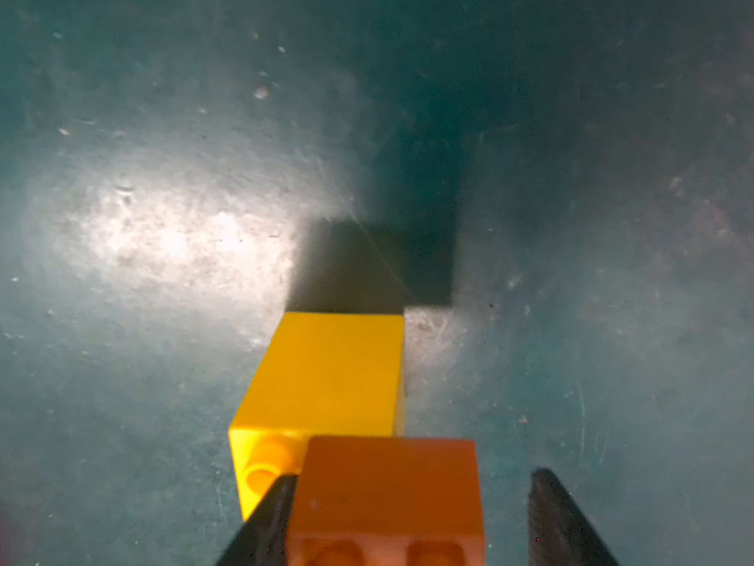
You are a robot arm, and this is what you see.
What is the distance that the fingertips are from the orange brick at (385, 499)? Roughly is fine. Write numbers in words.
Answer: Two centimetres
